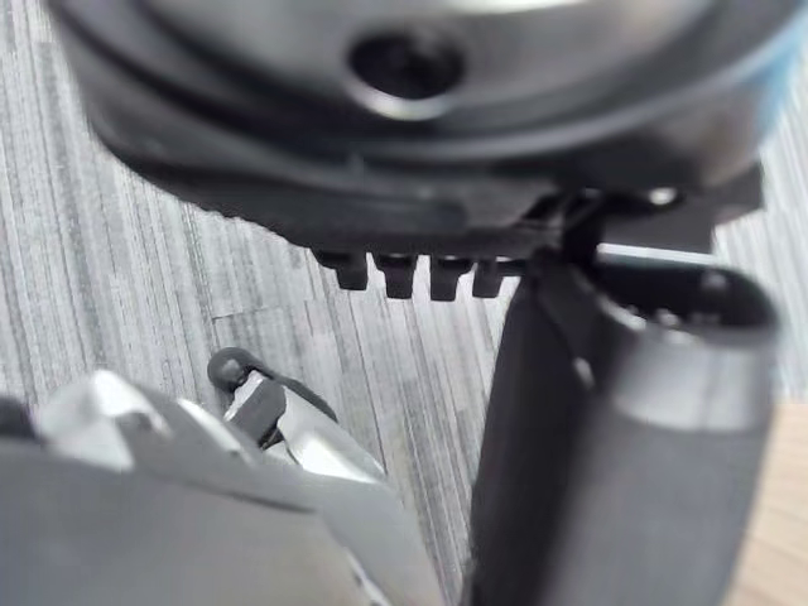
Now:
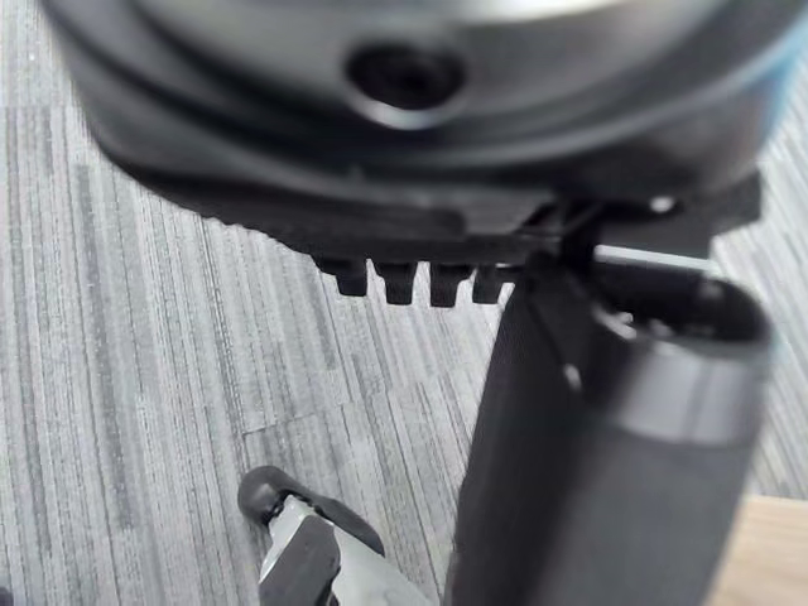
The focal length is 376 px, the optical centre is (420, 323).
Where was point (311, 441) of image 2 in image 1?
[276, 330]
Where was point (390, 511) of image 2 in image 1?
[346, 395]
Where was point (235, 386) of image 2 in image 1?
[204, 275]
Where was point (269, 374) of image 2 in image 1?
[236, 267]
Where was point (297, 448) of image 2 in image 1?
[262, 335]
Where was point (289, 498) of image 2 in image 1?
[253, 372]
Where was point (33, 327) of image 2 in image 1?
[7, 204]
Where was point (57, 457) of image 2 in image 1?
[39, 324]
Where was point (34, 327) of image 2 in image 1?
[8, 204]
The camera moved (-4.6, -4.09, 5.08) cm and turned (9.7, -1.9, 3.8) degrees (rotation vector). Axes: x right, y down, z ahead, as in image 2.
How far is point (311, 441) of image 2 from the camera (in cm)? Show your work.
Match in image 1: (276, 330)
Lens distortion: small
Corrected for the turn = (276, 330) rotated by (-9.7, 1.9, -3.8) degrees = (290, 403)
Parallax in y = 403 − 441 = -38 px
Pixels from centre = 403 − 323 = 80 px
Depth = (focal length × move down − pixels from centre × move ahead) ÷ parallax = (376 × (-4.09) − 80 × 5.08) ÷ (-38) = (-1537.84 − 406.4) ÷ (-38) = -1944.24 ÷ (-38) = 51.2 cm
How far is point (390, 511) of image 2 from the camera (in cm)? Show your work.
Match in image 1: (346, 395)
Lens distortion: small
Corrected for the turn = (346, 395) rotated by (-9.7, 1.9, -3.8) degrees = (363, 468)
Parallax in y = 468 − 511 = -43 px
Pixels from centre = 468 − 323 = 145 px
Depth = (focal length × move down − pixels from centre × move ahead) ÷ parallax = (376 × (-4.09) − 145 × 5.08) ÷ (-43) = (-1537.84 − 736.6) ÷ (-43) = -2274.44 ÷ (-43) = 52.9 cm
